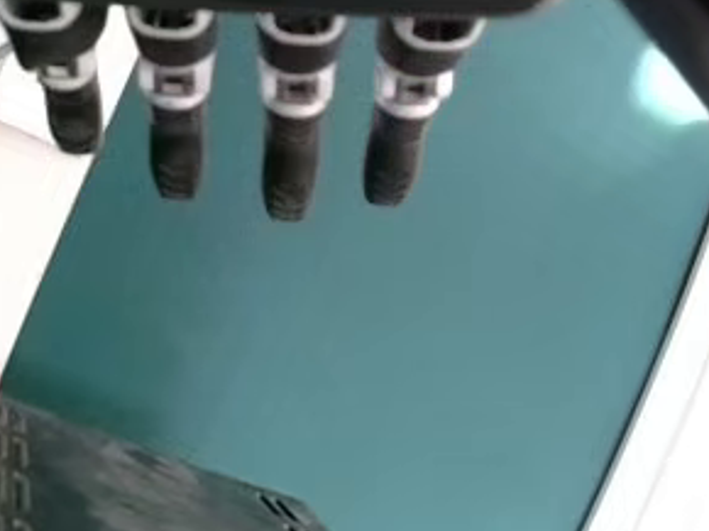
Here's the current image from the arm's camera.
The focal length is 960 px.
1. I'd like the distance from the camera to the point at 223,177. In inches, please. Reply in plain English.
The z-distance from the camera to the point at 223,177 is 25in.
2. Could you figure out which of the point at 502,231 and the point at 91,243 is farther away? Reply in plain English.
In terms of distance to the camera, between the point at 502,231 and the point at 91,243 the larger belongs to the point at 502,231.
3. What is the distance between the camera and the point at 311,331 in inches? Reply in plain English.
The point at 311,331 is at a depth of 26in.
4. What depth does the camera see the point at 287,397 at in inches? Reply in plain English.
From the viewpoint of this photo, the point at 287,397 is 26in away.
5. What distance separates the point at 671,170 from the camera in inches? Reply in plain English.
The photo places the point at 671,170 at a depth of 31in.
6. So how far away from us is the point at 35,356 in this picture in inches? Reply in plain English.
The point at 35,356 sits 23in from the camera.
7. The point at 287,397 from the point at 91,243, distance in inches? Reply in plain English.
A string stretched from the point at 287,397 to the point at 91,243 would measure 7in.
